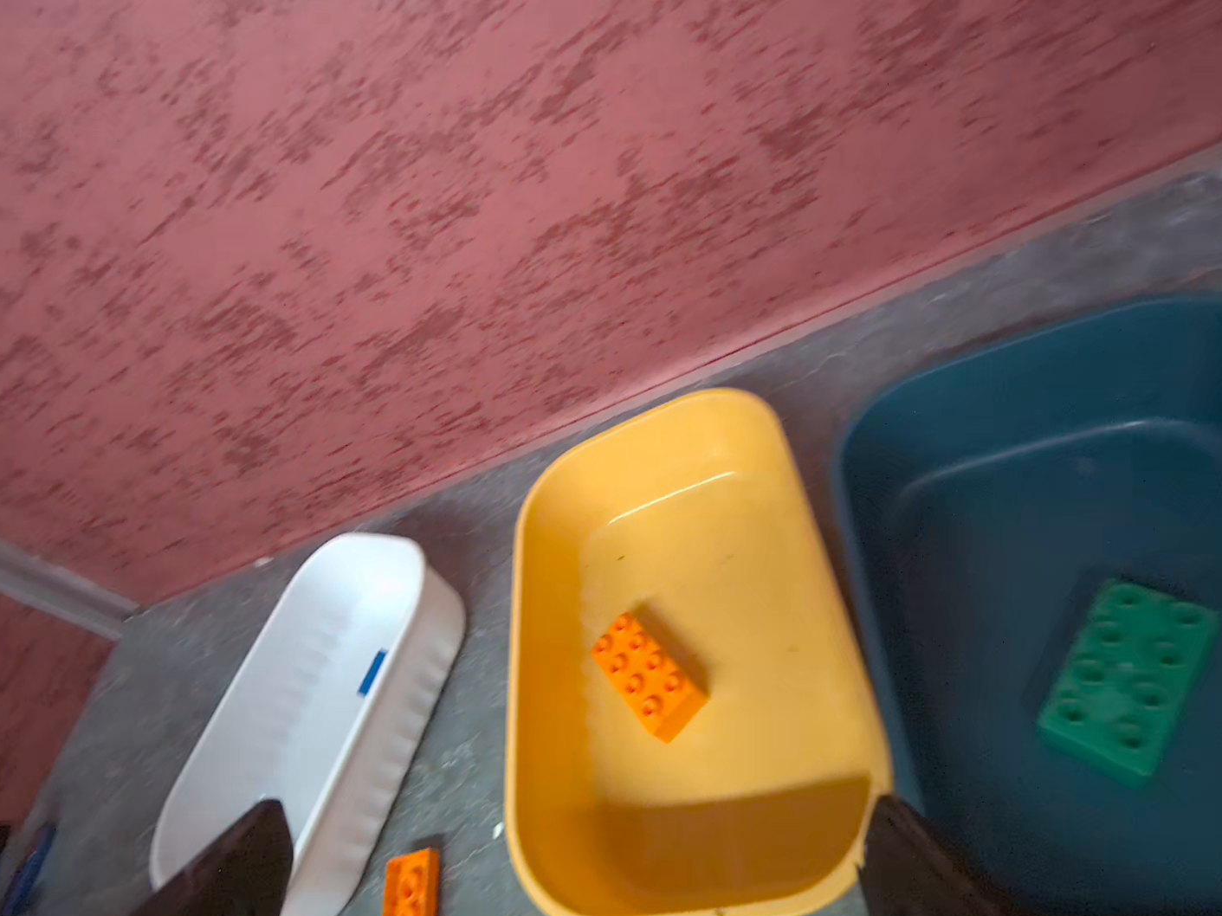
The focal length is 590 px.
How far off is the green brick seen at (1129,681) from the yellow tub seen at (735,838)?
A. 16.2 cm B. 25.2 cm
A. 16.2 cm
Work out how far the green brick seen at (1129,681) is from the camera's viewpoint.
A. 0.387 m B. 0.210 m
B. 0.210 m
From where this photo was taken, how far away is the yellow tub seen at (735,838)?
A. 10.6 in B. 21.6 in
A. 10.6 in
